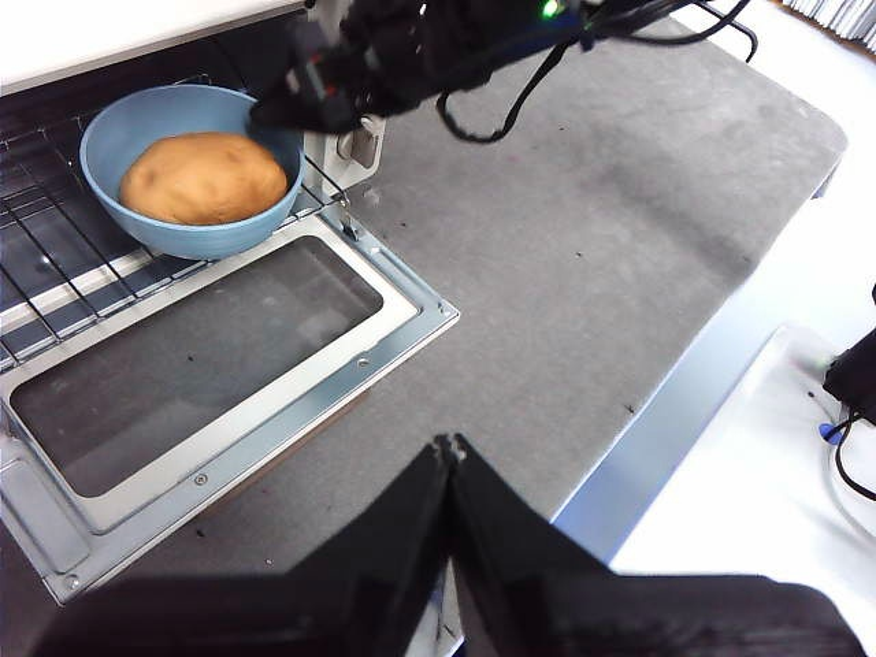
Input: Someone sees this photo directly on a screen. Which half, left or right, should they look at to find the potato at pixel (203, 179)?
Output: left
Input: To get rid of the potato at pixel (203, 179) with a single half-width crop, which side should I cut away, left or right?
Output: left
